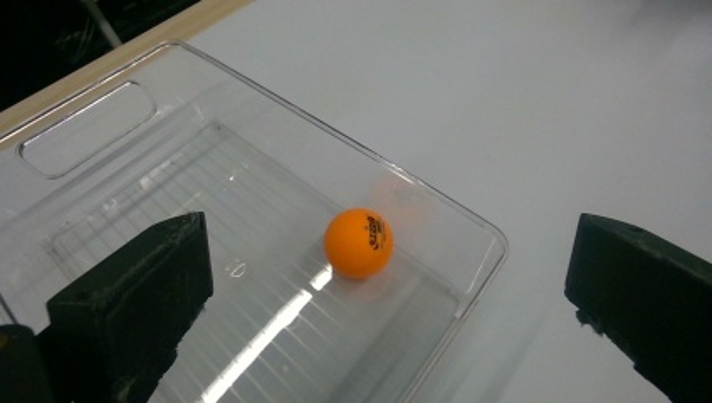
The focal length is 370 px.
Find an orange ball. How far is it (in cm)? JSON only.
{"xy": [356, 235], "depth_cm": 19.8}
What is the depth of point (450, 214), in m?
0.254
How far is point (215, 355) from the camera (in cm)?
21.1
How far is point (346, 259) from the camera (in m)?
0.199
